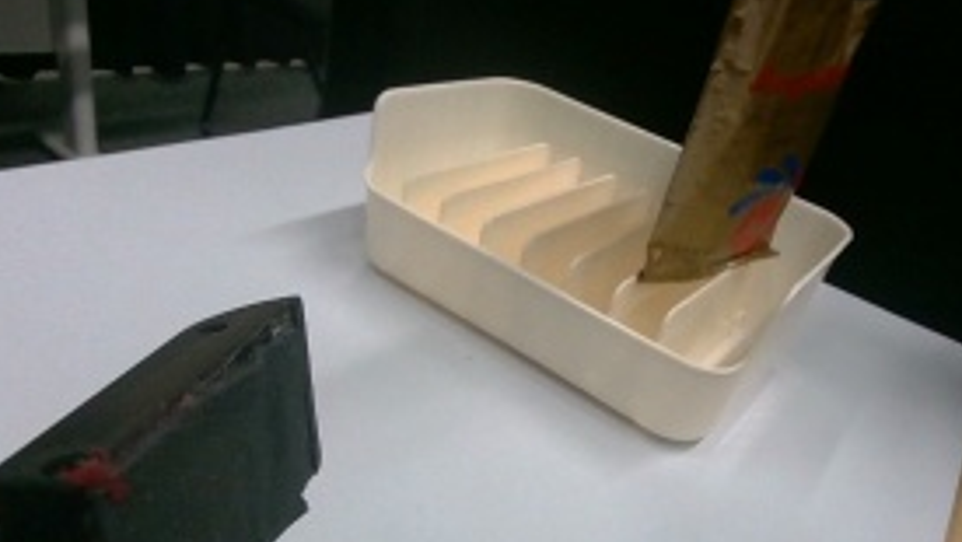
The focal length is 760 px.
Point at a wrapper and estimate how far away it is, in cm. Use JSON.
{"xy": [802, 19], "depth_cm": 29.5}
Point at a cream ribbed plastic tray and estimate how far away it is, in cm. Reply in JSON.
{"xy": [519, 180], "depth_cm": 41.3}
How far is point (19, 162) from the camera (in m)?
1.560
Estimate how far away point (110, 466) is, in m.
0.057
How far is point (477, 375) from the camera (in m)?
0.358
